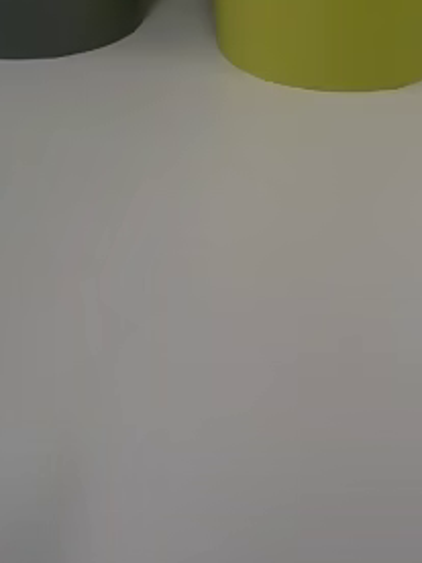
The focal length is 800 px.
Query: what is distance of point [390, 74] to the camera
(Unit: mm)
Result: The camera is 477 millimeters from point [390, 74].
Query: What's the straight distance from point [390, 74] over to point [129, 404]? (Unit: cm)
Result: 29.3 centimeters
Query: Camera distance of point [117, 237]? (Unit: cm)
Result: About 35.6 centimeters.
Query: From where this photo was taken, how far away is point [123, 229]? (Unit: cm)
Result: 36.0 centimeters from the camera.
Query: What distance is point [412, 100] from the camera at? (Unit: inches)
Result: Point [412, 100] sits about 18.5 inches away.
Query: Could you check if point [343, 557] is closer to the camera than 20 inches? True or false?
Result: true
